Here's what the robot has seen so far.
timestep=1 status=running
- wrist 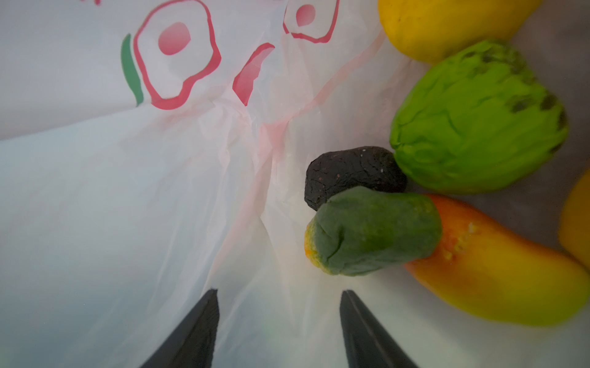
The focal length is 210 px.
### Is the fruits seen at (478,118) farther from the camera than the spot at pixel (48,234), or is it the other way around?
the spot at pixel (48,234)

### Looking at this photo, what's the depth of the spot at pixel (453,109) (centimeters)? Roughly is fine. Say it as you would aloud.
ten centimetres

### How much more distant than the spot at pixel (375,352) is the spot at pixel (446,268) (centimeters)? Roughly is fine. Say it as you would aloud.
four centimetres

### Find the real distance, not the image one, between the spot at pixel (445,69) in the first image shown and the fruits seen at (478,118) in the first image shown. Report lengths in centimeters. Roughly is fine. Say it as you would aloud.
three centimetres

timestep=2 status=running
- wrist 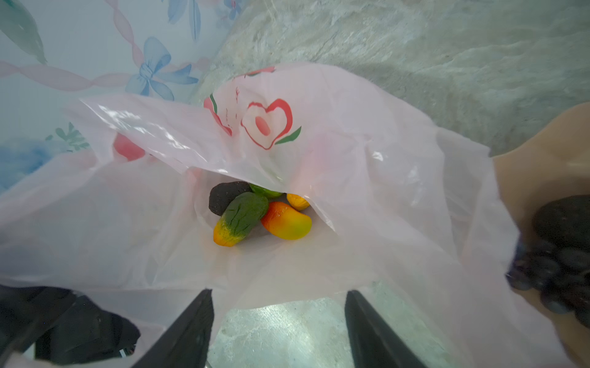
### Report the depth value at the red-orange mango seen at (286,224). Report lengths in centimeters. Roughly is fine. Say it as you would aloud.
twenty-eight centimetres

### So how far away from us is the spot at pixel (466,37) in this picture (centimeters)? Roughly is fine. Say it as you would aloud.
thirty-one centimetres

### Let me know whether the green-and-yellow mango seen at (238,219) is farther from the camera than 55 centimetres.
nope

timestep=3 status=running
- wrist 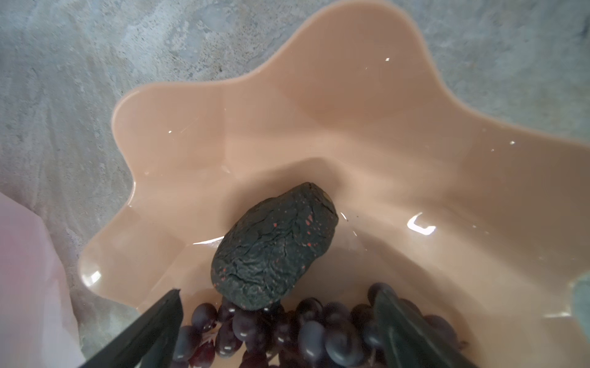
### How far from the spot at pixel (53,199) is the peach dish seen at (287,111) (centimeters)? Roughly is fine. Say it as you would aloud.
twenty-six centimetres

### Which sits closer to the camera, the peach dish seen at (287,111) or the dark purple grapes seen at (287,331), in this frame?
the peach dish

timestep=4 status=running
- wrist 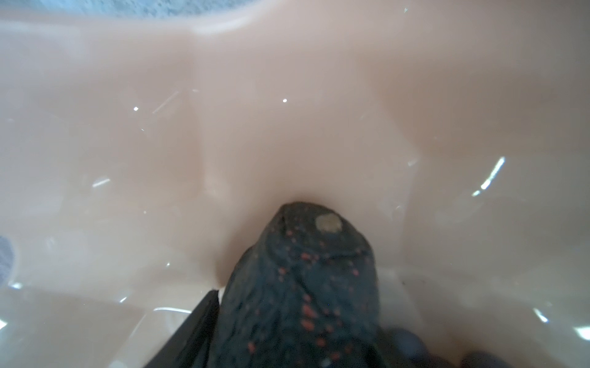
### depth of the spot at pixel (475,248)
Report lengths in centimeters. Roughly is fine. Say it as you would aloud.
eight centimetres

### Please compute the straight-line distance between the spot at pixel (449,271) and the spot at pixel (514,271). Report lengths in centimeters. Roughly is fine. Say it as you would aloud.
two centimetres

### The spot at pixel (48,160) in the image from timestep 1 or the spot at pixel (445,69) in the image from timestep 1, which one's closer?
the spot at pixel (445,69) in the image from timestep 1

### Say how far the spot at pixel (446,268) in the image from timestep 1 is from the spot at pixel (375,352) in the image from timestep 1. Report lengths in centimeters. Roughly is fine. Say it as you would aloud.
seven centimetres

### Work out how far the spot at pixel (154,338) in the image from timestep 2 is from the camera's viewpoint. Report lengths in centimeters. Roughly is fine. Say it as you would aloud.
nineteen centimetres

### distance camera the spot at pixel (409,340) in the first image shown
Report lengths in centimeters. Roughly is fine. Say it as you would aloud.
fifteen centimetres

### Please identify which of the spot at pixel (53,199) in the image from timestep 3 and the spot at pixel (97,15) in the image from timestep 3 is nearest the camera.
the spot at pixel (97,15) in the image from timestep 3

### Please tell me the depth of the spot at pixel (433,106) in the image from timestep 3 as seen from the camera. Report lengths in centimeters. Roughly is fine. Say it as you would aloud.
eight centimetres

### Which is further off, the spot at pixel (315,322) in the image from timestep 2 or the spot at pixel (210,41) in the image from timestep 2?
the spot at pixel (210,41) in the image from timestep 2

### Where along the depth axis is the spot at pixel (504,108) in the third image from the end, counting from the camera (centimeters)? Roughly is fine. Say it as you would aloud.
twenty-seven centimetres

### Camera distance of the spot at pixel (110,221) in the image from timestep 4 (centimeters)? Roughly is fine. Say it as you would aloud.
seven centimetres

